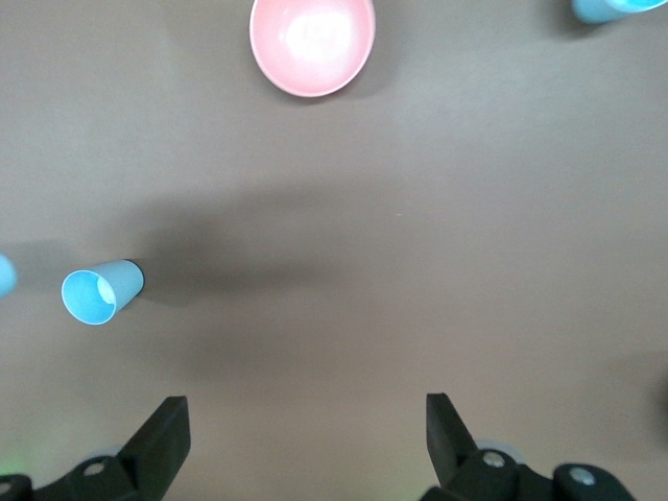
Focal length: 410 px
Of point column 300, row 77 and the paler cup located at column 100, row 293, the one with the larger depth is the paler cup located at column 100, row 293.
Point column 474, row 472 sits 9.9 cm from the camera.
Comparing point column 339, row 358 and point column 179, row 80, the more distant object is point column 339, row 358.
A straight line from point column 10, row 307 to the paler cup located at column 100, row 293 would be 21.5 cm long.
